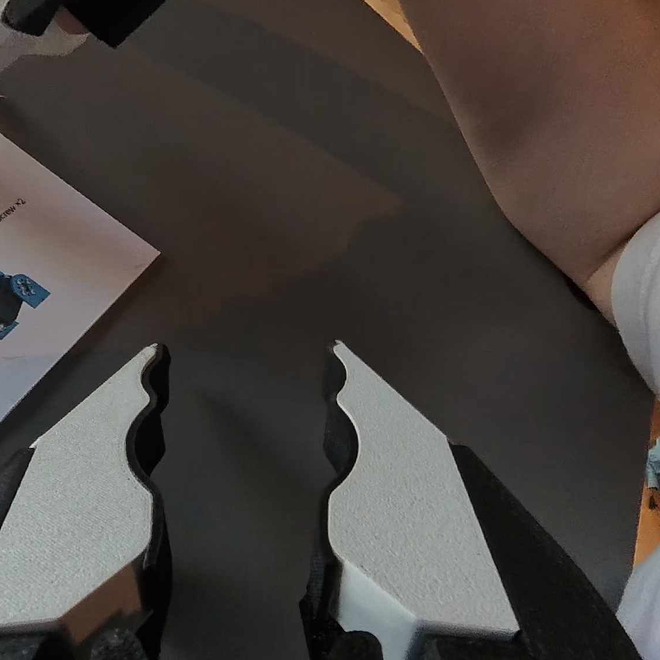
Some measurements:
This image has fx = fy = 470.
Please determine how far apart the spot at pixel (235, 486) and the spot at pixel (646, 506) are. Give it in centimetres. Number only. 33.2
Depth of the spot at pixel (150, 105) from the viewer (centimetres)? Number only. 20.7
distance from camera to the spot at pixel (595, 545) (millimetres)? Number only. 223
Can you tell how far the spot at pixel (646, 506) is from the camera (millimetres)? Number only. 358
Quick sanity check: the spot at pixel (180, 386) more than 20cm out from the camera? No
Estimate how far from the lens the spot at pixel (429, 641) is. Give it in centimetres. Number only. 6.0
